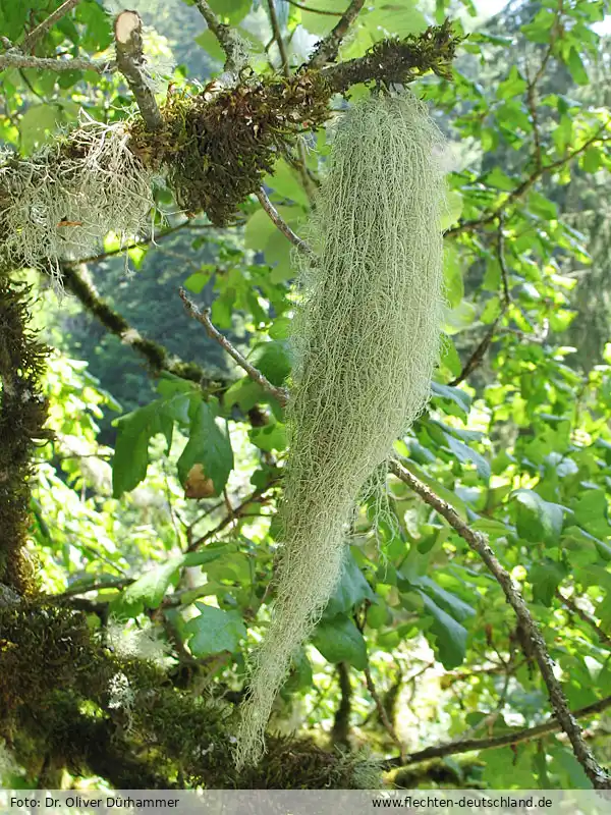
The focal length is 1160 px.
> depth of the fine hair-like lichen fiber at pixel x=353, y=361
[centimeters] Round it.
The depth is 58 centimeters.
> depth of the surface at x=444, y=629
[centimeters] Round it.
The depth is 74 centimeters.
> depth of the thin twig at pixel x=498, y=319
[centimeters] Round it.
The depth is 90 centimeters.
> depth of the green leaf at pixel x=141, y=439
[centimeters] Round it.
The depth is 73 centimeters.
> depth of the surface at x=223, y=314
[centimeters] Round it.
The depth is 111 centimeters.
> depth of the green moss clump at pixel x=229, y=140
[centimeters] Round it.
The depth is 55 centimeters.
